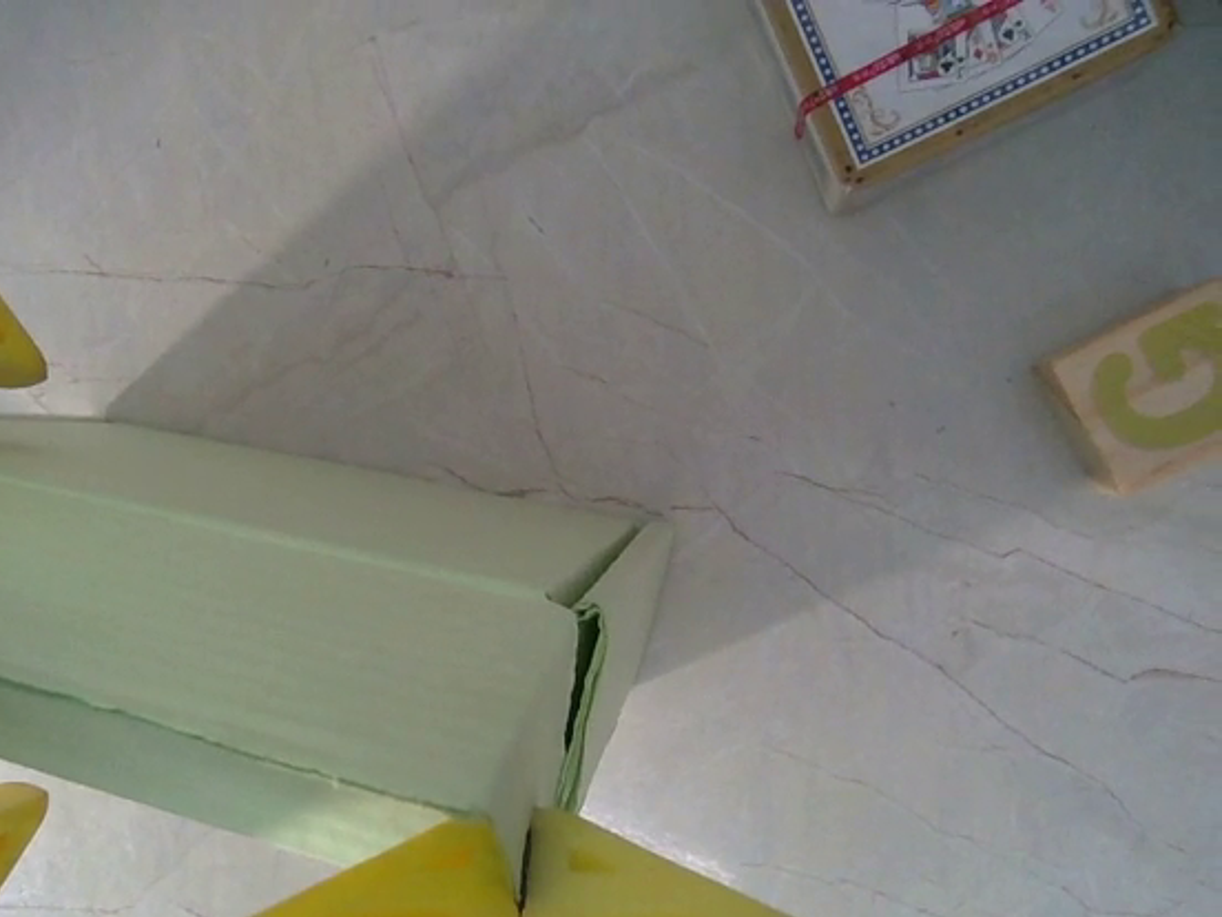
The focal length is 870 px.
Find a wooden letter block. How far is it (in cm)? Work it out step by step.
Location: (1145, 388)
Edges: (1125, 321), (1191, 463)
Apparent size = √((1191 - 1125)² + (463 - 321)²) = 157 px
Real size ≈ 2.9 cm
Distance from the camera = focal length × real size / apparent size = 870 × 2.9 / 157 = 16.1 cm
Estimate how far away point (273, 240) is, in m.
0.215
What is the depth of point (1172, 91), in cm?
16.5
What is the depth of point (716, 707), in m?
0.199
